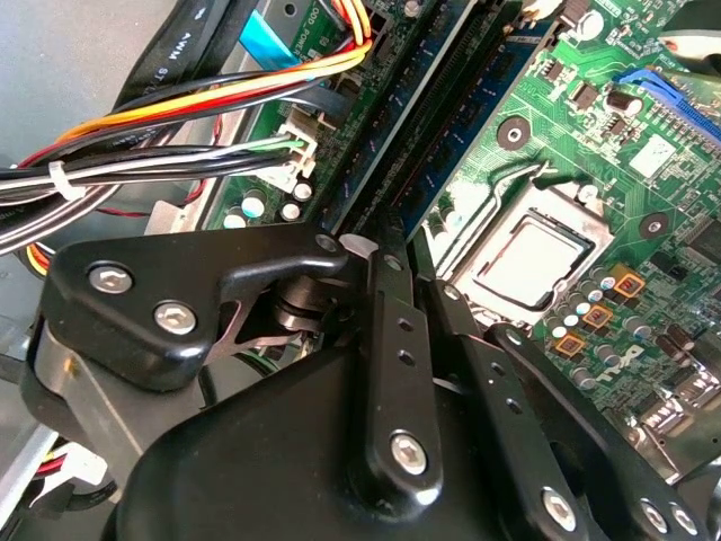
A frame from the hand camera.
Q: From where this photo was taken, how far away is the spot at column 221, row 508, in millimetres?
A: Approximately 54 millimetres
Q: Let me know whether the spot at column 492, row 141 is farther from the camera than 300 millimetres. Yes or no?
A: No
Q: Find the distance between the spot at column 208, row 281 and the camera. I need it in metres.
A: Approximately 0.084 metres
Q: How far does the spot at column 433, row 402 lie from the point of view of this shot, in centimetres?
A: Approximately 7.8 centimetres
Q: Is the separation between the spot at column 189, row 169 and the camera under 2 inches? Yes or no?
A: No
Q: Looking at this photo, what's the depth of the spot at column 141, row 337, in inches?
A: Approximately 2.6 inches
